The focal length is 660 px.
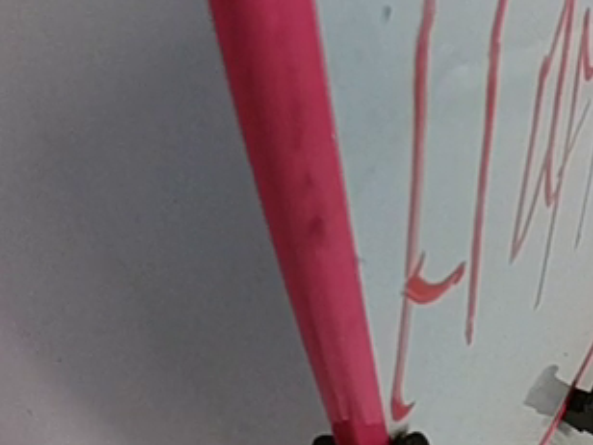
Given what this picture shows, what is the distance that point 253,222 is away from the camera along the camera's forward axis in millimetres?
333

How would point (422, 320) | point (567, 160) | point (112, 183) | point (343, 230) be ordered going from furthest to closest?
point (112, 183) > point (567, 160) > point (422, 320) > point (343, 230)

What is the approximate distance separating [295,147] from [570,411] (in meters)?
0.30

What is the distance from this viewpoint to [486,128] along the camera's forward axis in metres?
0.07

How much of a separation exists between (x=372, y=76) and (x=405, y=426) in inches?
2.25

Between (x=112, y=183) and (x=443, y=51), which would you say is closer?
(x=443, y=51)

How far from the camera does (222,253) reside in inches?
12.64

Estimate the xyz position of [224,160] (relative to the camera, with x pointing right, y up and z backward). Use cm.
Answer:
(-3.8, 3.2, -34.7)

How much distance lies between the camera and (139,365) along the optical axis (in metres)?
0.29

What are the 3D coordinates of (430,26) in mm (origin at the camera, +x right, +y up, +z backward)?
(11, 16, -52)

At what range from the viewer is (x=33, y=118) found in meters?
0.33

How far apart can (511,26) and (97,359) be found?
25.8 centimetres

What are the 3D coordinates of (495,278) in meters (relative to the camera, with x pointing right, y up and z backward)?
(0.030, -0.009, -0.097)

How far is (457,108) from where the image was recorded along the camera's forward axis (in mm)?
62

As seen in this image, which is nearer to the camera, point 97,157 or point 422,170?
point 422,170

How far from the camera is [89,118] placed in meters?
0.34

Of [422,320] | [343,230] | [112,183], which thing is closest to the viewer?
[343,230]

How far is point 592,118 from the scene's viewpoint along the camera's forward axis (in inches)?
4.50

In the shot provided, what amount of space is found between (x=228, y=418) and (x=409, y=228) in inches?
9.47

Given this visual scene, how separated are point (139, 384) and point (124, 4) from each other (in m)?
0.23

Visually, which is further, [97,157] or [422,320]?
[97,157]

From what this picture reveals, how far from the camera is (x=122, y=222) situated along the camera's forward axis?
0.32 metres

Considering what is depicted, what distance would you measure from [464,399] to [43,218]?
0.25 metres
